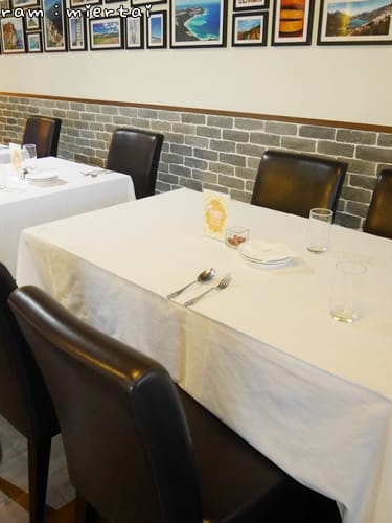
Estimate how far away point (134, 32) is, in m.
3.041
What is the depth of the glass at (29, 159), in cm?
241.3
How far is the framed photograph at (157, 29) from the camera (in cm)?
291.4
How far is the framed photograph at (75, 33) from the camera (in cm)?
346.1
